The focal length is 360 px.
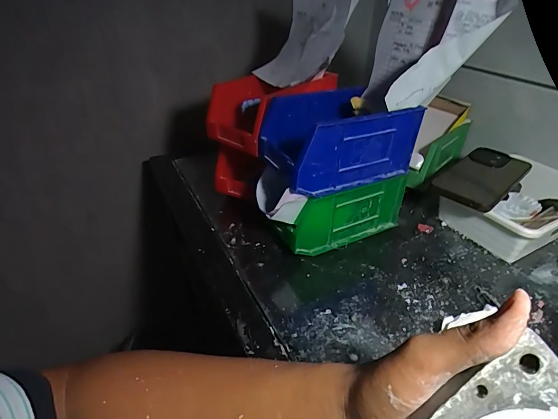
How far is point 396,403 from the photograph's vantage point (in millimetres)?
201

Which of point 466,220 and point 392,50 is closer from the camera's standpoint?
point 392,50

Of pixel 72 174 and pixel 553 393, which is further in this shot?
pixel 72 174

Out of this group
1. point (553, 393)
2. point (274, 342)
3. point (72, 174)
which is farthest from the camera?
point (72, 174)

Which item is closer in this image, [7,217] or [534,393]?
[534,393]

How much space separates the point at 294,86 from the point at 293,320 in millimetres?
277

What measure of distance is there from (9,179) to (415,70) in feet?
2.421

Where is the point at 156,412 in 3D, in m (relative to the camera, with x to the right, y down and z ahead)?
(-0.091, 0.151, 0.266)

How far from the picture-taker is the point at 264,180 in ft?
1.463

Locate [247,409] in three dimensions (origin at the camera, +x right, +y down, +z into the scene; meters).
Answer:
(-0.022, 0.140, 0.249)

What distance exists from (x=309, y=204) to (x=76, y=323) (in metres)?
0.799

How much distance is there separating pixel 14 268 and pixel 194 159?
1.745ft

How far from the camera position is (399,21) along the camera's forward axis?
0.400 m

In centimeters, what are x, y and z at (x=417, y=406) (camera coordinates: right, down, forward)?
(7.7, 11.0, 19.8)

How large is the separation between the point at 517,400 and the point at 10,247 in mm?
929

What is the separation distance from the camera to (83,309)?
897 mm

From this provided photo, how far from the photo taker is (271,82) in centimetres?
47.1

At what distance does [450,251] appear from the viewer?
0.457 metres

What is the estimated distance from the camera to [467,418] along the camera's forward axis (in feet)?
0.605

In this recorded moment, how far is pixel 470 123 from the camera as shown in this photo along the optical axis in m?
0.588

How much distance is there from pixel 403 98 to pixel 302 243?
0.641ft

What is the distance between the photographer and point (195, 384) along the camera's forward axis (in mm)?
263

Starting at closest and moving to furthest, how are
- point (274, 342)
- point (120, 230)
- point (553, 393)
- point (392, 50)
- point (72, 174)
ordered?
1. point (553, 393)
2. point (274, 342)
3. point (392, 50)
4. point (72, 174)
5. point (120, 230)
